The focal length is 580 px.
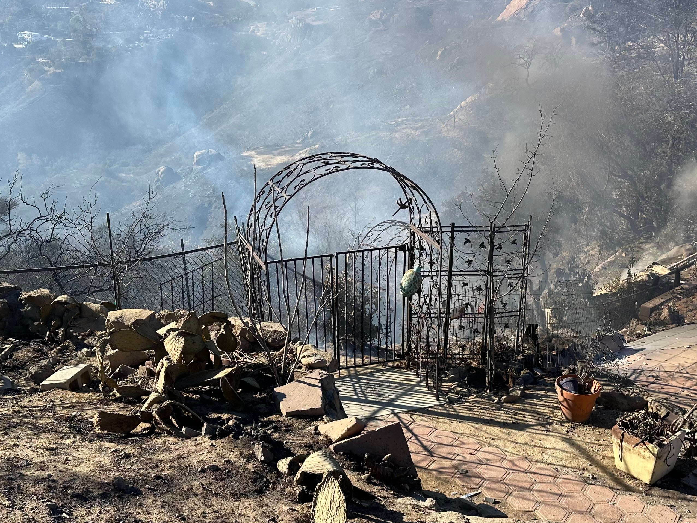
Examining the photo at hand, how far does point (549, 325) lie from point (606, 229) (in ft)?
44.7

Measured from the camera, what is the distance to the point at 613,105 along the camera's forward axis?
98.2 feet

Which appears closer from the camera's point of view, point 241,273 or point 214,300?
point 241,273

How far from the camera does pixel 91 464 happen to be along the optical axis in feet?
13.7

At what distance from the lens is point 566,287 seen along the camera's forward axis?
18684 millimetres

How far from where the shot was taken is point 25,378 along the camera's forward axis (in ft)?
19.9

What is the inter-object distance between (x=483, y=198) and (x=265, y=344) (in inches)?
863

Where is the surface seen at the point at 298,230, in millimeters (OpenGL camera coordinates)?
(-3093, 1873, -37255)

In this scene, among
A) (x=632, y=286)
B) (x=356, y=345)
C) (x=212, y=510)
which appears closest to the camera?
(x=212, y=510)

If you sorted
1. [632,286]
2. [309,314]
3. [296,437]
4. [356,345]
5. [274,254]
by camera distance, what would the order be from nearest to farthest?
1. [296,437]
2. [356,345]
3. [309,314]
4. [632,286]
5. [274,254]

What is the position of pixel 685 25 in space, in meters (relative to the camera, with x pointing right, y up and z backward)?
(15.44, 10.72, -26.96)

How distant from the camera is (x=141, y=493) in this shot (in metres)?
3.81

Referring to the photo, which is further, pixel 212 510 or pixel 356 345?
pixel 356 345

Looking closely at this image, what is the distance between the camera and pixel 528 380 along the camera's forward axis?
25.1 feet

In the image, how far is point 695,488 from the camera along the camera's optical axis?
17.1ft

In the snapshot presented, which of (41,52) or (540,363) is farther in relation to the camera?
(41,52)

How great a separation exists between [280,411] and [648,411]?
3.72 m

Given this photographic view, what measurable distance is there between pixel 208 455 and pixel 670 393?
6.06 meters

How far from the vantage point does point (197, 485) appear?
13.1 feet

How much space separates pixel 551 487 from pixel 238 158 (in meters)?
54.2

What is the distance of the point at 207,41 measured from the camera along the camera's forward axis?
80815mm

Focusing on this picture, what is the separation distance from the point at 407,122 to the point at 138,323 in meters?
48.7

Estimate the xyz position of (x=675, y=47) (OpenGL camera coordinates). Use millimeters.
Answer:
(15712, 10192, -28208)
